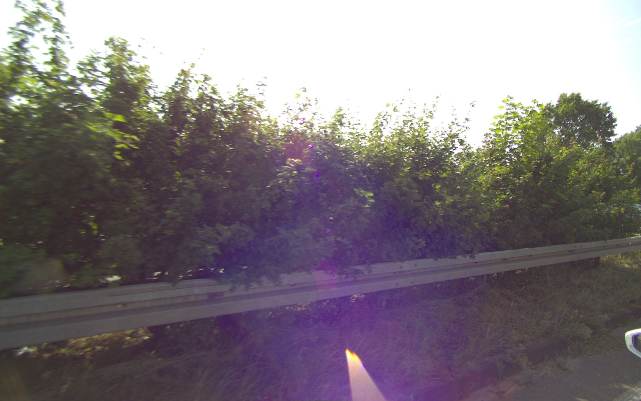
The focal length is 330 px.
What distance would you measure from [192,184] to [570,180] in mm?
6445

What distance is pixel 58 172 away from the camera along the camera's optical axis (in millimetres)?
1860

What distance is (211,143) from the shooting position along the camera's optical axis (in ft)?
8.93

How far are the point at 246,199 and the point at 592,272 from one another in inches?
261

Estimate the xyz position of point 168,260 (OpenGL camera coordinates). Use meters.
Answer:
(-1.04, -0.37, -2.22)

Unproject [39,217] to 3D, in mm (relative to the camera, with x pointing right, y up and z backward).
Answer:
(-1626, -82, -1883)

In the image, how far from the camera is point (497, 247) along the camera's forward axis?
472 cm

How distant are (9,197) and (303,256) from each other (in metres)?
1.73

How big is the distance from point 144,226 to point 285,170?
104 cm

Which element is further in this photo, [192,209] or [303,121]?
[303,121]

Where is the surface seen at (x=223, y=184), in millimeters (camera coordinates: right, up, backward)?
(-772, 140, -2565)

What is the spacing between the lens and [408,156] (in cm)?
381

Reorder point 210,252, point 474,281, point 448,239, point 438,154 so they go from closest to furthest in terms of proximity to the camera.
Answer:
point 210,252 < point 448,239 < point 438,154 < point 474,281

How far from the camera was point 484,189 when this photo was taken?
13.0 feet

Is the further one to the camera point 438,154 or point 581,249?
point 581,249

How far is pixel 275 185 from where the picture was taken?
264cm

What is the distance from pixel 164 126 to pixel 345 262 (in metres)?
1.94

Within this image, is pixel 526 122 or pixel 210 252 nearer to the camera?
pixel 210 252

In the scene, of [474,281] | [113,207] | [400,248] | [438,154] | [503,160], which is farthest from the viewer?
[503,160]

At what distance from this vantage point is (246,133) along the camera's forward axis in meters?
2.72

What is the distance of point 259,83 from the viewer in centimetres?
270

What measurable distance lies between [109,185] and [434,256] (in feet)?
10.3

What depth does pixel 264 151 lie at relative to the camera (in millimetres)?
2912
